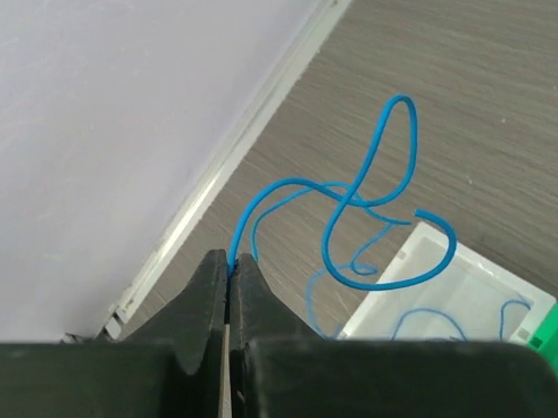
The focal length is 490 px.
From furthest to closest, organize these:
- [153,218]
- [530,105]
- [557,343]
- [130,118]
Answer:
[153,218] → [130,118] → [530,105] → [557,343]

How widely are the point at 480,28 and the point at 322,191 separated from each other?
10.09 inches

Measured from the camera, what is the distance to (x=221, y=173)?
70.7 cm

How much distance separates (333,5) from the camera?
0.726 m

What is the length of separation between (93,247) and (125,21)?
1.066 feet

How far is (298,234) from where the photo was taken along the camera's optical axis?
60.1 cm

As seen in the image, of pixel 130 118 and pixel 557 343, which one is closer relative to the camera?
pixel 557 343

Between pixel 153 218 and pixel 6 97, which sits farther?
pixel 153 218

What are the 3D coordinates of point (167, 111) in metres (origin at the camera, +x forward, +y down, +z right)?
(0.682, -0.137, -0.158)

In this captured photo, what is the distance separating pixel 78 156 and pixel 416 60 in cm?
43.9

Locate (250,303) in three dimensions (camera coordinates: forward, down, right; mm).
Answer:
(100, 19, -6)

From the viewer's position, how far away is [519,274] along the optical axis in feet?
1.531

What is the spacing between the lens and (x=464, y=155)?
0.532 metres

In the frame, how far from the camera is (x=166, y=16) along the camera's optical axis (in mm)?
612

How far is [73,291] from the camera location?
720 mm

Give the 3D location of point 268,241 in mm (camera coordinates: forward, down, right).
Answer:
(620, 40, -14)

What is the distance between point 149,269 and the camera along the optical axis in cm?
71.7

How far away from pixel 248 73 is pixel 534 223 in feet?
1.475

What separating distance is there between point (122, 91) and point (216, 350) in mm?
602

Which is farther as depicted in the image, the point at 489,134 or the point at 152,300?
the point at 152,300

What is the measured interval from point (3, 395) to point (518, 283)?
417 millimetres

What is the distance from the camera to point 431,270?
18.14 inches

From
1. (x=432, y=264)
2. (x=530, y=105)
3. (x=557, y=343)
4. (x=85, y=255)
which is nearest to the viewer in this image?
(x=557, y=343)
